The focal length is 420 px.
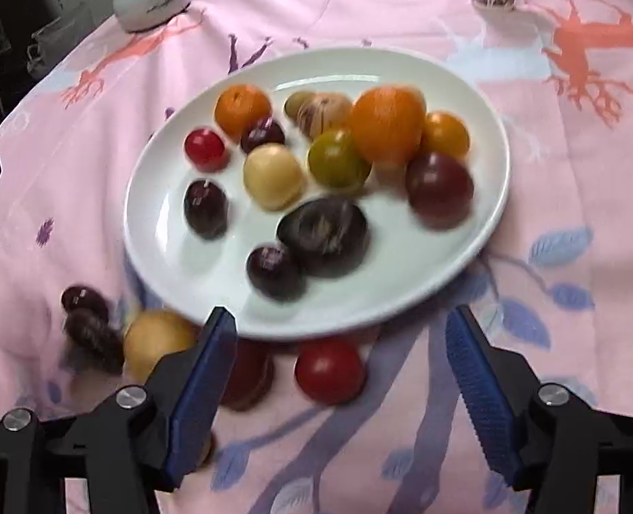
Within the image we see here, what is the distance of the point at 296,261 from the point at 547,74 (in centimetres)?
26.6

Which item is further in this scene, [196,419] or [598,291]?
[598,291]

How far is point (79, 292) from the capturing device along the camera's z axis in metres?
0.238

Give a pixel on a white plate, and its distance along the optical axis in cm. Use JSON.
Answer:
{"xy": [173, 234], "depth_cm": 26.8}

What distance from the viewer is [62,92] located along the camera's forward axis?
0.485 meters

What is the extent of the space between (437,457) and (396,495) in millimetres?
26

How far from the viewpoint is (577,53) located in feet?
0.973

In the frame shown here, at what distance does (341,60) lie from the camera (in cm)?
31.7

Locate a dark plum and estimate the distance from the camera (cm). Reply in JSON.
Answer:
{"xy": [207, 207], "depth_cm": 24.8}

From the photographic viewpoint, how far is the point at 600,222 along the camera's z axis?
207 millimetres

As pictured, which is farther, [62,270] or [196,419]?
[62,270]

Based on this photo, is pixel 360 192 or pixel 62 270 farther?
pixel 62 270

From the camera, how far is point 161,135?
300 mm

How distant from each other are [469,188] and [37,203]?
15.08 inches

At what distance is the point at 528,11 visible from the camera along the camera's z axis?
356mm

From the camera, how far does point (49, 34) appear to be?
0.892 metres

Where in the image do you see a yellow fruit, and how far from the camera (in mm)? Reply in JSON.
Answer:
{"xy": [159, 342], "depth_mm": 202}

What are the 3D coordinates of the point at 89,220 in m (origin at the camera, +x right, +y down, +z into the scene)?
(-0.191, -0.026, 0.313)

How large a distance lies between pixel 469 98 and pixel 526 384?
23.0 cm

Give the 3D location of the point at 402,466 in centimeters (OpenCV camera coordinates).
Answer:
(3.7, 9.7, 17.2)

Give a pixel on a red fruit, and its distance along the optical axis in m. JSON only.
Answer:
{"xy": [329, 369], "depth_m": 0.181}
